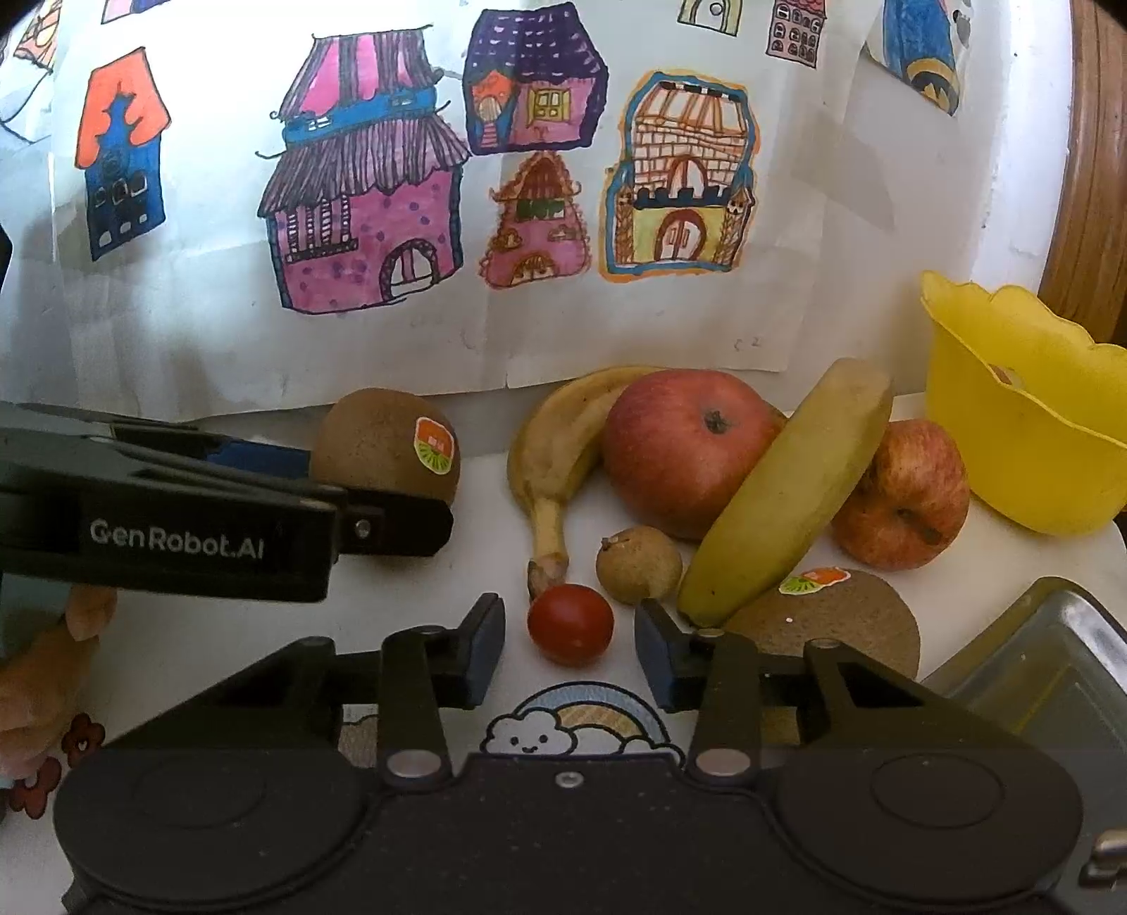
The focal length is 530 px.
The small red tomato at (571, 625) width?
Roughly 2.5 cm.
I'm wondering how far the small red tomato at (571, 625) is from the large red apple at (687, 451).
The distance is about 7.3 cm.
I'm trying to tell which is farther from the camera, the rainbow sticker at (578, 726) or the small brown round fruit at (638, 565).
The small brown round fruit.
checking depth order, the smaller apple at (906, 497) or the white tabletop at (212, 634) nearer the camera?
Pretty sure it's the white tabletop.
